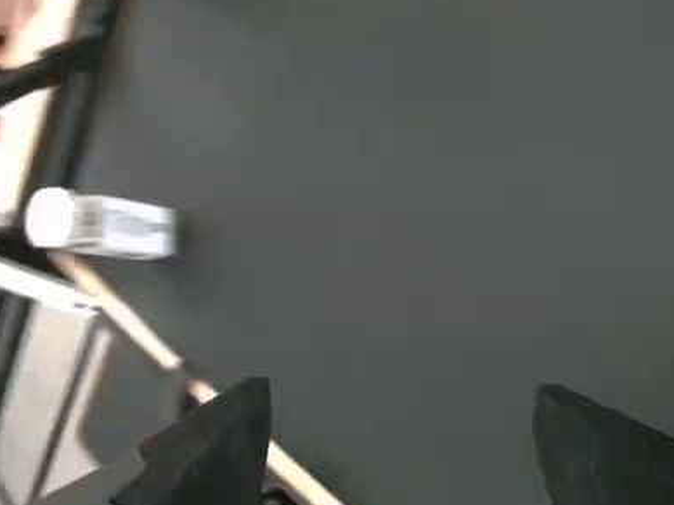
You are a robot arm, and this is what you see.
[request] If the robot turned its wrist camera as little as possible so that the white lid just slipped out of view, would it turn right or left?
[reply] right
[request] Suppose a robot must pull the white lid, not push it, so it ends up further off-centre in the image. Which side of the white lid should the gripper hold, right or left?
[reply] left
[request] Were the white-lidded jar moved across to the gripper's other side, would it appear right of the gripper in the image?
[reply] yes
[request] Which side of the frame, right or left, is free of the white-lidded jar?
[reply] right
